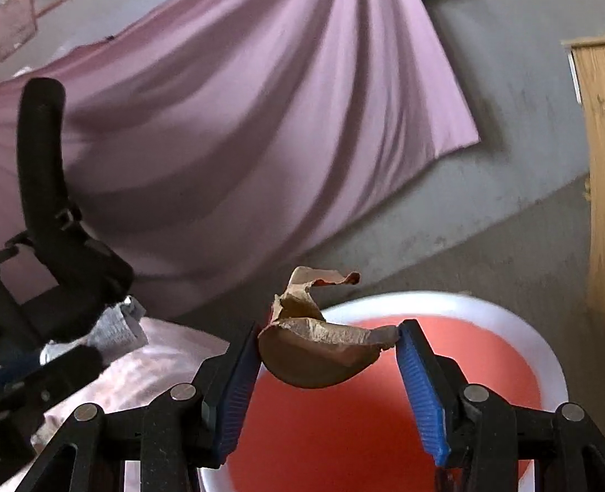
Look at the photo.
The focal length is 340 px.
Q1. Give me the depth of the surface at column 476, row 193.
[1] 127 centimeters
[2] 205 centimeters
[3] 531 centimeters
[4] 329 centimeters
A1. 1

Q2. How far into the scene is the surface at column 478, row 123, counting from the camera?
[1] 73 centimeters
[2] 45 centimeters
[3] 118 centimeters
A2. 3

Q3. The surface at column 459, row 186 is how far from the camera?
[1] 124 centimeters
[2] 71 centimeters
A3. 1

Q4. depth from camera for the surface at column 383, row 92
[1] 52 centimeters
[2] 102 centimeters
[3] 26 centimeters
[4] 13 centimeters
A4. 2

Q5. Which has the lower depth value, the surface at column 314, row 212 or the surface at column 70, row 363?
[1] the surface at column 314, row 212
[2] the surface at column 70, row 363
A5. 2

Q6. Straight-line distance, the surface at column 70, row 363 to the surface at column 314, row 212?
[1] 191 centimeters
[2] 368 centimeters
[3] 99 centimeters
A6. 3

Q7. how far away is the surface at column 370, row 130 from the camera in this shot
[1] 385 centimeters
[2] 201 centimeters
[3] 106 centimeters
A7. 3

